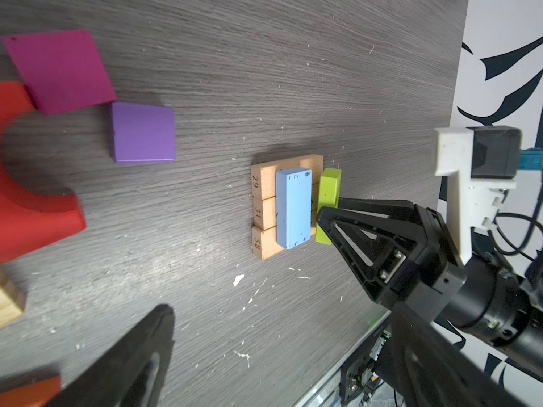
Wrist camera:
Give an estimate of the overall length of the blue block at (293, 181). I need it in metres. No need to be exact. 0.06 meters
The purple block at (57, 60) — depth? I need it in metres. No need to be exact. 0.10 meters
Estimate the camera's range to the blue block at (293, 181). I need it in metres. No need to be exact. 0.19 meters
